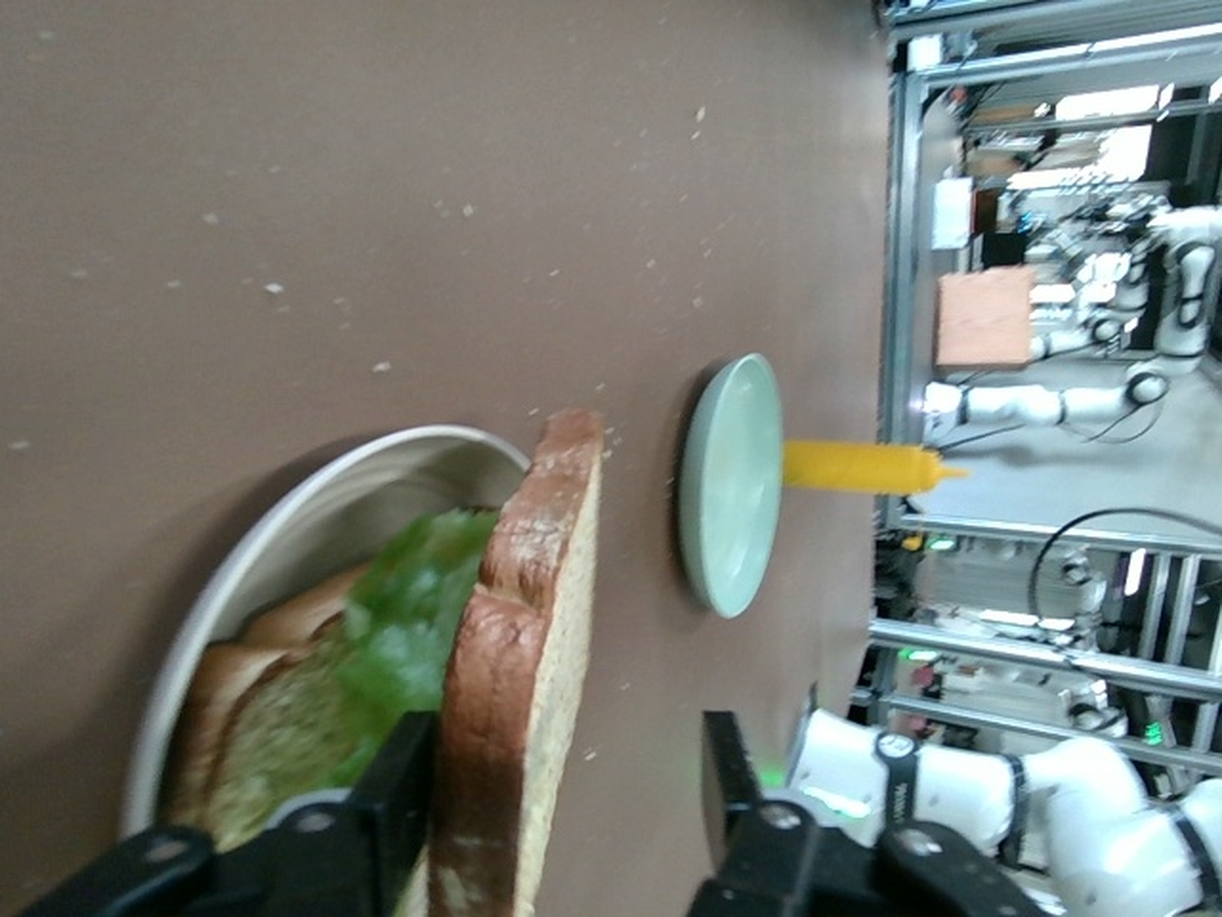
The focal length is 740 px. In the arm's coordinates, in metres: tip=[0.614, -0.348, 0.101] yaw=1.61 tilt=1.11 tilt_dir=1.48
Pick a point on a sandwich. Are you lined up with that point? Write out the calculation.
Sandwich: pixel (464, 621)
Spot straight below the gripper: (289, 668)
Error right in the image ≈ -0.020 m, ignoring height (the point only appears right of the landing spot because of the viewpoint)
Error up in the image ≈ 0.036 m
Image right, in the arm's axes = (cos(yaw), sin(yaw)) = (cos(1.61), sin(1.61)) = (-0.039, 0.999)
Image up, in the arm's axes = (-sin(yaw), cos(yaw)) = (-0.999, -0.039)
Move = error right × image right + error up × image up = -0.020 × (-0.039, 0.999) + 0.036 × (-0.999, -0.039) = (-0.035, -0.021) m
Goal = tip + move = (0.614, -0.348) + (-0.035, -0.021) = (0.579, -0.369) m
Distance to move = √((-0.035)² + (-0.021)²) = 0.041 m
Lined up (within 0.02 m)? 0.041 ≥ 0.02, so no
